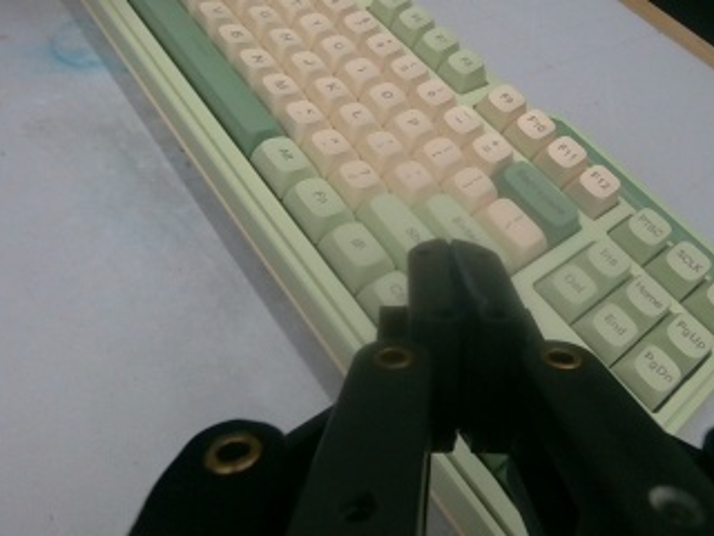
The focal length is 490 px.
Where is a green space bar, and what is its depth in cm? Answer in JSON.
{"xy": [248, 121], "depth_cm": 18.5}
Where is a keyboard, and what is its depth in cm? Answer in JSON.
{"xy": [369, 150], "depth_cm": 19.0}
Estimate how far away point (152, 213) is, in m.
0.184
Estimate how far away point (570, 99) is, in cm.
30.5
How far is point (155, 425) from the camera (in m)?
0.143
